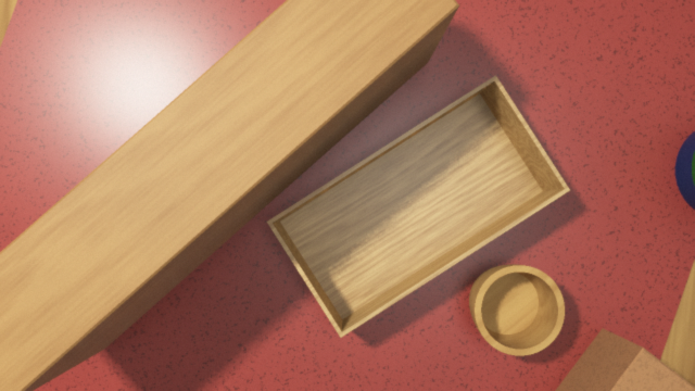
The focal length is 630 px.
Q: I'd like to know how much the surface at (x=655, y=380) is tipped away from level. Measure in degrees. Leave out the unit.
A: 0
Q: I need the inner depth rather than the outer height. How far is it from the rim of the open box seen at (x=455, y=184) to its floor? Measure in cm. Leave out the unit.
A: 3.1
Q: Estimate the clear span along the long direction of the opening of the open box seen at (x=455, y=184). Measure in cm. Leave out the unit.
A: 11.5
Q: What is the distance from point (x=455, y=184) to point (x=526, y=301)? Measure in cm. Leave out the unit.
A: 6.5
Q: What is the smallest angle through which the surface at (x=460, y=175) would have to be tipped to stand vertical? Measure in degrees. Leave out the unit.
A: 90
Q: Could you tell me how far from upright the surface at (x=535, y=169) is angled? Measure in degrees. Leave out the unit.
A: 1
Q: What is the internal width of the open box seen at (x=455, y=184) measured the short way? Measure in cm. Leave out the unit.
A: 5.6
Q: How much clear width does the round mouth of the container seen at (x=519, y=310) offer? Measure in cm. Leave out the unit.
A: 3.4
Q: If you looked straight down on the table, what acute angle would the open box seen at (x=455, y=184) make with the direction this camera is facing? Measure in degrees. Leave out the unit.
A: 58
